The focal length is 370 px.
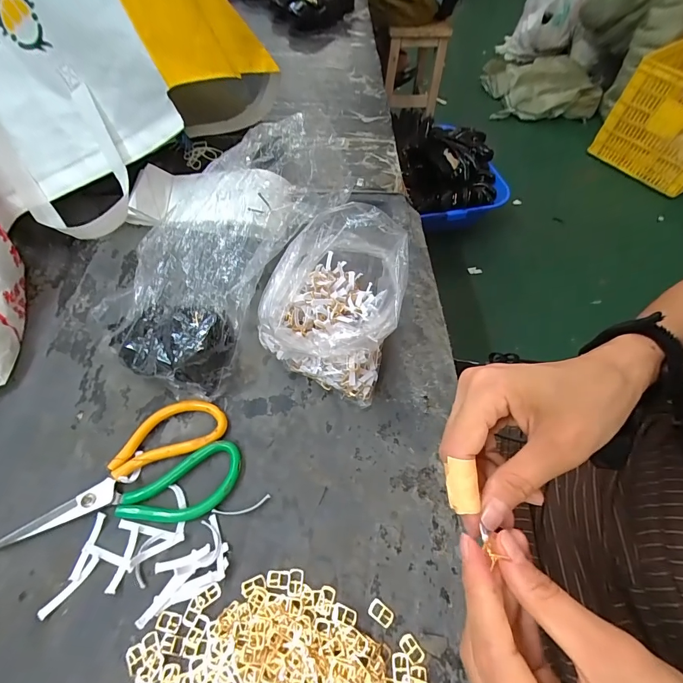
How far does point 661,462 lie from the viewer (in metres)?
0.30

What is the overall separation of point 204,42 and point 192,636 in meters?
0.60

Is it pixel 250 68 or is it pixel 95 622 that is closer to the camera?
pixel 95 622

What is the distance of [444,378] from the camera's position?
1.236 feet

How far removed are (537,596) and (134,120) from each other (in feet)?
1.81

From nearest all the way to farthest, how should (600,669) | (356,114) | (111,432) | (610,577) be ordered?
(600,669) < (610,577) < (111,432) < (356,114)

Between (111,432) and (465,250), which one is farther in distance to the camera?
(465,250)

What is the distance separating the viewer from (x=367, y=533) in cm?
30.6

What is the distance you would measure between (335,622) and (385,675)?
0.05m

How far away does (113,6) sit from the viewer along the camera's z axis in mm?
372

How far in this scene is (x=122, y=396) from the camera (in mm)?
365

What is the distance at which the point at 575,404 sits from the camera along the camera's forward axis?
189mm

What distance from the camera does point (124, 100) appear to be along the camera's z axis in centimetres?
41.0

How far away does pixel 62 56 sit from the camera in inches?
15.68

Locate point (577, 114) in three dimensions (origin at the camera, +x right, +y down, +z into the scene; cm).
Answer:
(120.2, -115.7, 186.6)

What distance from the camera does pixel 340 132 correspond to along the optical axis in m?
0.57

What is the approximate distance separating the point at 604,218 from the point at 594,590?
1695 millimetres

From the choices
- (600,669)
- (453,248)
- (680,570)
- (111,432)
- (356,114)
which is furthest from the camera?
(453,248)

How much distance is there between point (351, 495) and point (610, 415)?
21.0cm

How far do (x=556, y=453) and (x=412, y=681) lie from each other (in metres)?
0.20

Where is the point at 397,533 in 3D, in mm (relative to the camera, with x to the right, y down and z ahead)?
(47, 160, 306)

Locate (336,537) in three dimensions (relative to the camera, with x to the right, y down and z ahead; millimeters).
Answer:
(-4, 163, 305)

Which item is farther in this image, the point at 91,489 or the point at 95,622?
the point at 91,489
